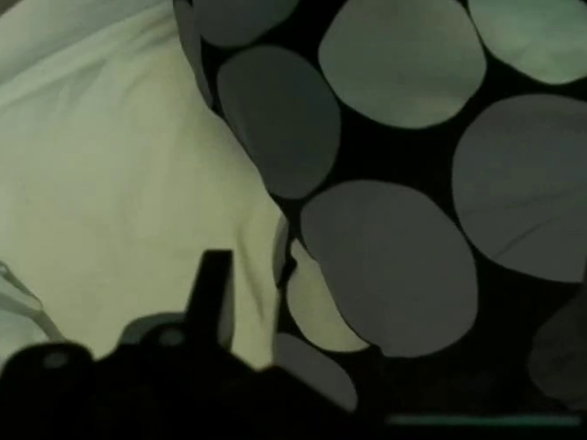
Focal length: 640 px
### Let me know whether the spot at (69, 206) is farther from the camera than 1.1 m.
No

### 0.22 m — is the white fabric sheet located at (94, 140) closer than that to the camera?
No

### What's the range from the camera to the spot at (68, 127) (meters)?
0.512 m

